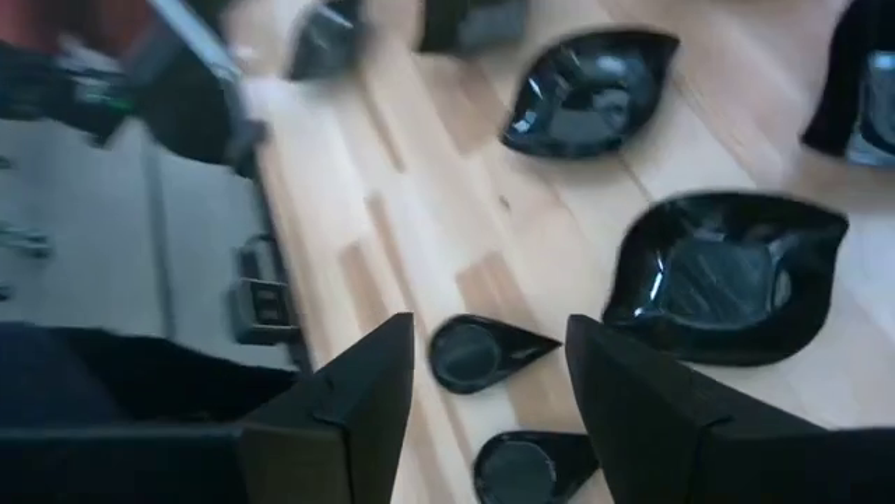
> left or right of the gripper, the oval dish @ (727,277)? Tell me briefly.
Right for the oval dish @ (727,277).
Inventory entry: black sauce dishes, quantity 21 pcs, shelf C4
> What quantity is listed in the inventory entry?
The listed quantity is 21 pcs.
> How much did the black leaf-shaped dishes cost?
I can't tell what they cost from the photo.
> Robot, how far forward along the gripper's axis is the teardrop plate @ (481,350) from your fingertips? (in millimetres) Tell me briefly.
153mm in the pointing direction.
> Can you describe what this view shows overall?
Several shiny black dishes are spread out on a light wooden surface, some leaf-shaped and some shaped like teardrops. Two dark gripper fingers reach in from the bottom of the view. The left side, beyond the edge of the wood, is blurry and shows some dark equipment.
